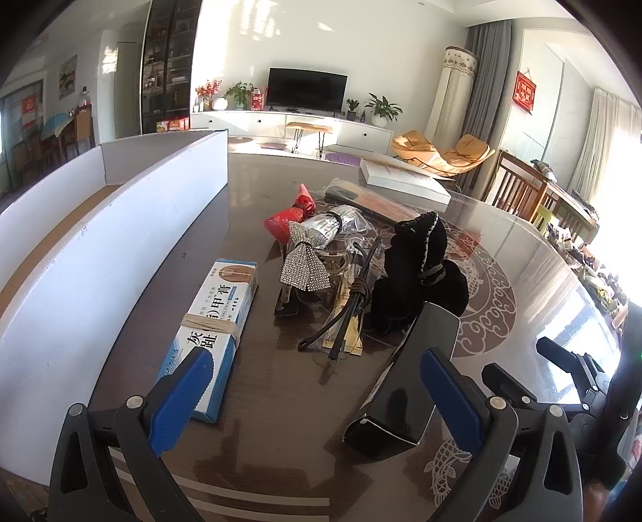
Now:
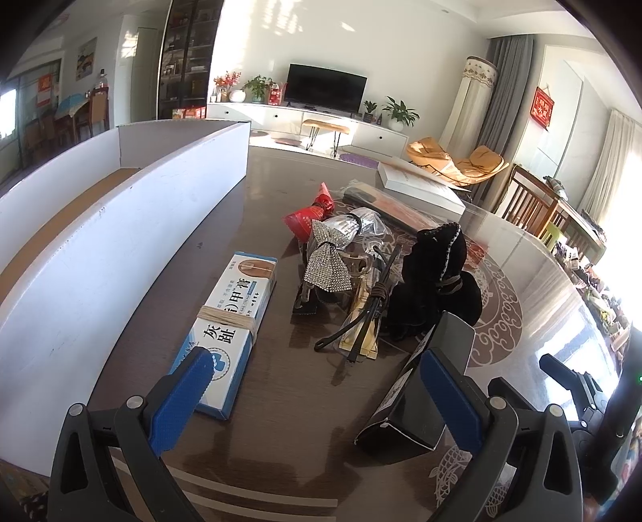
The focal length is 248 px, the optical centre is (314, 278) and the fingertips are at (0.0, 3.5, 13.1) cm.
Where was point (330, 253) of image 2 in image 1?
[306, 252]
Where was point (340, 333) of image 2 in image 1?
[322, 332]
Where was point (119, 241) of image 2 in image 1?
[104, 257]
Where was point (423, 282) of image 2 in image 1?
[406, 274]
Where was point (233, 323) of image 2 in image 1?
[215, 328]
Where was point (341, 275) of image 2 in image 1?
[318, 273]
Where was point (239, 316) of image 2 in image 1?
[221, 321]
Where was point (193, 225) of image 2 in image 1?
[177, 236]
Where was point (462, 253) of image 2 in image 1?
[443, 242]
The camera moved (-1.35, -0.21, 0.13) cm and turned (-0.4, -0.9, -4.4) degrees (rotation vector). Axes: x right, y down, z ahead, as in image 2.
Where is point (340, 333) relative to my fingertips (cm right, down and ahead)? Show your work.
In image 1: (322, 332)
Lens distortion: small
With the camera's turn undone = (322, 332) rotated by (0.4, 0.9, 4.4) degrees = (322, 331)
Parallax in x = 322 - 340 = -18 px
Pixels from centre = 322 - 314 = 8 px
Depth = (focal length × move right - pixels from centre × move ahead) / parallax = (248 × (-1.35) - 8 × 0.13) / (-18) = (-334.8 - 1.04) / (-18) = -335.84 / (-18) = 18.7 cm
Right of the camera = (x - centre x) × depth / focal length = (340 - 314) × 18.7 / 248 = 2.0 cm
Down from the camera = (y - centre y) × depth / focal length = (333 - 278) × 18.7 / 248 = 4.1 cm
From the fingertips = (right, down, depth) - fingertips = (2.0, 4.1, 18.7) - (0.0, 3.5, 13.1) = (2.0, 0.6, 5.6) cm
Between the fingers? no
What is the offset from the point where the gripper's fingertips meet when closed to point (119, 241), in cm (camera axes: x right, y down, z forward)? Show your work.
In image 1: (104, 257)
Lens distortion: too large to triangulate
Estimated depth ≈ 13.8 cm
Right of the camera ≈ -14.2 cm
Down from the camera ≈ -2.7 cm
From the fingertips = (right, down, depth) - fingertips = (-14.2, -2.7, 13.8) - (0.0, 3.5, 13.1) = (-14.2, -6.2, 0.7) cm
Between the fingers? no
